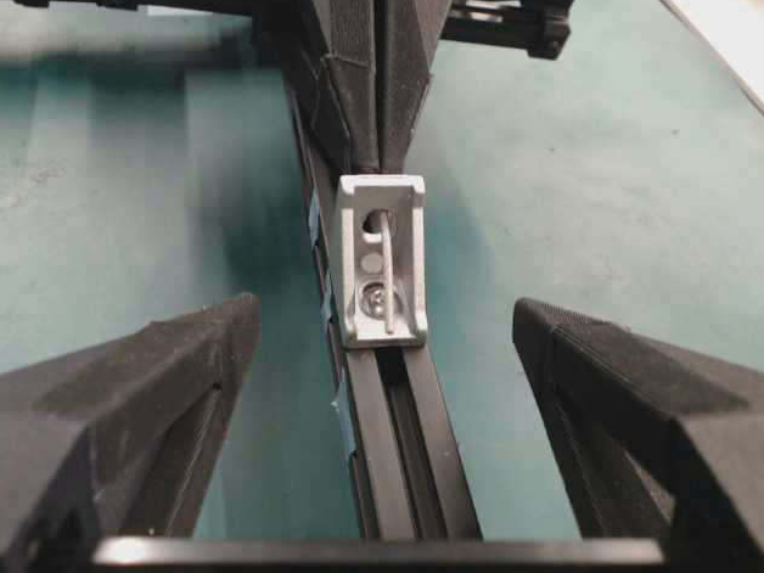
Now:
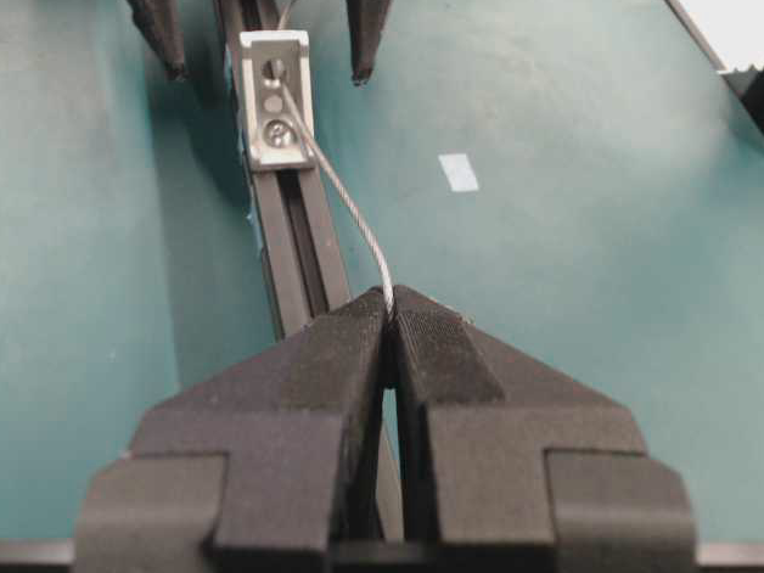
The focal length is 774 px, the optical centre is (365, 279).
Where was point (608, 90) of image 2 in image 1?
[749, 250]
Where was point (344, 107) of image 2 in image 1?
[442, 263]
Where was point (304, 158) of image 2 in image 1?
[412, 333]
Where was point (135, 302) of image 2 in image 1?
hidden
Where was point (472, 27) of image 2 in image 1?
[583, 174]
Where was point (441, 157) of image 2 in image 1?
hidden
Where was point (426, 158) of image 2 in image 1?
hidden
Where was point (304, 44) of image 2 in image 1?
[420, 191]
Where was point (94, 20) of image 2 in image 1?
[158, 156]
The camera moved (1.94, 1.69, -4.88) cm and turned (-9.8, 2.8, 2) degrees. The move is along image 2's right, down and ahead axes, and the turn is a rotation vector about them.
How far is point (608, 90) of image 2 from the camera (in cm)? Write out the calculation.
In image 1: (749, 250)
Lens distortion: small
Corrected for the turn = (749, 250) rotated by (9.8, -2.8, -2) degrees = (707, 105)
Shift in x = 707 − 608 = 99 px
Pixels from centre = 707 − 365 = 342 px
Depth = (focal length × move right − pixels from centre × move ahead) ÷ shift = (774 × 1.94 − 342 × (-4.88)) ÷ 99 = (1501.56 − (-1668.96)) ÷ 99 = 3170.52 ÷ 99 = 32.0 cm
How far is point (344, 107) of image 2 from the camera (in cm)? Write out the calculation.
In image 1: (442, 263)
Lens distortion: small
Corrected for the turn = (442, 263) rotated by (9.8, -2.8, -2) degrees = (402, 127)
Shift in x = 402 − 344 = 58 px
Pixels from centre = 402 − 365 = 37 px
Depth = (focal length × move right − pixels from centre × move ahead) ÷ shift = (774 × 1.94 − 37 × (-4.88)) ÷ 58 = (1501.56 − (-180.56)) ÷ 58 = 1682.12 ÷ 58 = 29.0 cm
